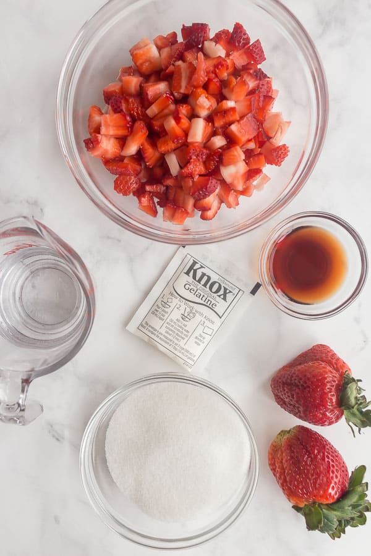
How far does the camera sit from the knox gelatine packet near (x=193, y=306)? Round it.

47 centimeters.

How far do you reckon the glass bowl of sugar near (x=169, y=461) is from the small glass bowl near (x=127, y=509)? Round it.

6 centimeters.

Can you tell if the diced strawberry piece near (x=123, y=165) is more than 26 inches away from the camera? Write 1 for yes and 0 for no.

0

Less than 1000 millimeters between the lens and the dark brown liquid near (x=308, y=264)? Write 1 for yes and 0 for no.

1

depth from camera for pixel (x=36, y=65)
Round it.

46 centimeters.

